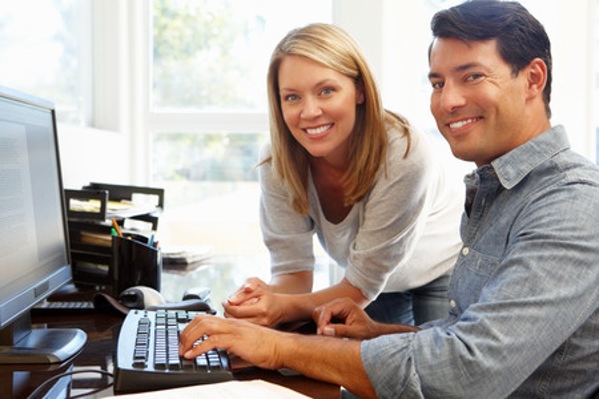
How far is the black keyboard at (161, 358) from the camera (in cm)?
93.5
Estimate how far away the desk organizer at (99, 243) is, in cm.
176.1
